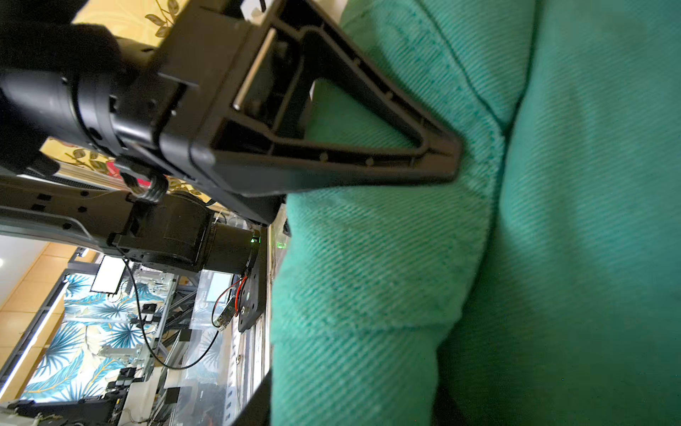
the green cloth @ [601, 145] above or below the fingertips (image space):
Above.
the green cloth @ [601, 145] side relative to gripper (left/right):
Right.
